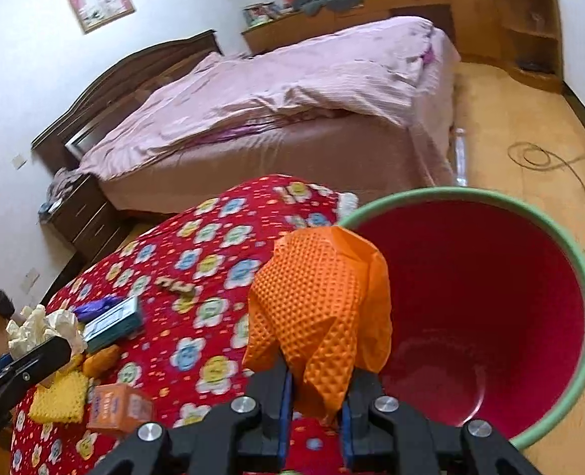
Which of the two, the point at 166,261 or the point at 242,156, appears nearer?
the point at 166,261

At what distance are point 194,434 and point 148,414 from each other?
0.713ft

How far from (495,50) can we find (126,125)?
3.039m

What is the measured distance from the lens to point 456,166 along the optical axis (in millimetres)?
1197

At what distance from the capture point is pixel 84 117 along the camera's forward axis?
5.969ft

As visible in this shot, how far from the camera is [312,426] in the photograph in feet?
0.594

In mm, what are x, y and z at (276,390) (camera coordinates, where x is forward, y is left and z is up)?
(79, 5, -43)

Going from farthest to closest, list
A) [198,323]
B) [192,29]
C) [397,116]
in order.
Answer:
[192,29], [397,116], [198,323]

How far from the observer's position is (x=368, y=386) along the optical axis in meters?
0.080

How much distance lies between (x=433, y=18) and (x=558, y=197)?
2293 mm

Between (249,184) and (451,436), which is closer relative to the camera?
(451,436)

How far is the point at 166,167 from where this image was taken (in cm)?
124.0

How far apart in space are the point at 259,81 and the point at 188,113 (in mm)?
393

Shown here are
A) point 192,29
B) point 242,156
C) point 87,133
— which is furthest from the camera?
point 192,29

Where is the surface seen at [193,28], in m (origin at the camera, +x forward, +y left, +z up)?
(2.545, 1.043, 2.186)

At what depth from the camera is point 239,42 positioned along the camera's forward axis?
10.131 feet

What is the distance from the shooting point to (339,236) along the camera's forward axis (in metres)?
0.118

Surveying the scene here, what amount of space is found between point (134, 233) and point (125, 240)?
9.1 cm

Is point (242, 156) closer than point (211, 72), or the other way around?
point (242, 156)

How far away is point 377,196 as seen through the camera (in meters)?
0.848

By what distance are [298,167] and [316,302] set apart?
862 mm

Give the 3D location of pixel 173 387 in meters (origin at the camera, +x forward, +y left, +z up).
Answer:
(0.248, 0.114, -0.137)

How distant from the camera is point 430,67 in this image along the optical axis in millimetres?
979
